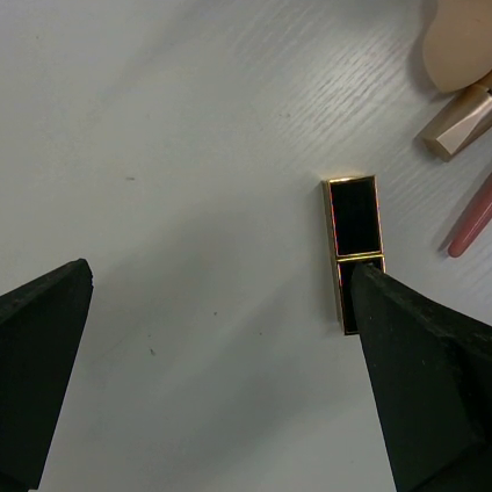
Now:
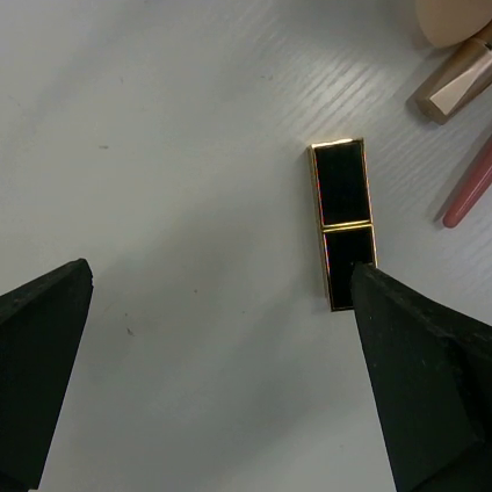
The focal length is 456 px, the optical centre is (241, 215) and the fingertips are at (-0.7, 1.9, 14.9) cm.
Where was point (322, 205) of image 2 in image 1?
[336, 237]
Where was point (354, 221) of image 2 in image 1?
[366, 251]
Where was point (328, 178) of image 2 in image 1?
[343, 211]
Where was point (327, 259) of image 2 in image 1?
[341, 286]
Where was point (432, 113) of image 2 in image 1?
[438, 150]
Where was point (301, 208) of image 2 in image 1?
[315, 237]
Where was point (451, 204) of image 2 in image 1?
[456, 235]
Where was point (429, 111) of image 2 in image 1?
[435, 149]
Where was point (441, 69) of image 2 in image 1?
[446, 111]
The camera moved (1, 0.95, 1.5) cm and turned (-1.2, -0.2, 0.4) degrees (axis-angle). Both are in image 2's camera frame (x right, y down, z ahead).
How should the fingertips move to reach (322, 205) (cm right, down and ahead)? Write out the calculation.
In image 1: (336, 237)
Lens distortion: small
Corrected for the turn = (336, 237) rotated by (1.2, 0.2, -0.4) degrees = (338, 227)
Disparity in y = 227 - 205 = 22 px
Pixels from centre = 227 - 215 = 12 px
Depth = (focal length * move down - pixels from centre * move ahead) / disparity = (456 * 0.95 - 12 * 1.5) / 22 = (433.2 - 18) / 22 = 415.2 / 22 = 18.9 cm
Right of the camera = (x - centre x) * depth / focal length = (322 - 241) * 18.9 / 456 = 3.4 cm
Down from the camera = (y - centre y) * depth / focal length = (205 - 215) * 18.9 / 456 = -0.4 cm
From the fingertips = (right, down, depth) - fingertips = (3.4, -0.4, 18.9) - (-0.7, 1.9, 14.9) = (4.1, -2.3, 4.0) cm
Between the fingers? no
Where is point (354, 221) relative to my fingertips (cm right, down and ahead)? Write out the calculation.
In image 1: (366, 251)
Lens distortion: small
Corrected for the turn = (366, 251) rotated by (1.2, 0.2, -0.4) degrees = (368, 241)
Disparity in y = 241 - 221 = 20 px
Pixels from centre = 241 - 215 = 26 px
Depth = (focal length * move down - pixels from centre * move ahead) / disparity = (456 * 0.95 - 26 * 1.5) / 20 = (433.2 - 39) / 20 = 394.2 / 20 = 19.7 cm
Right of the camera = (x - centre x) * depth / focal length = (354 - 241) * 19.7 / 456 = 4.9 cm
Down from the camera = (y - centre y) * depth / focal length = (221 - 215) * 19.7 / 456 = 0.3 cm
From the fingertips = (right, down, depth) - fingertips = (4.9, 0.3, 19.7) - (-0.7, 1.9, 14.9) = (5.6, -1.6, 4.8) cm
Between the fingers? no
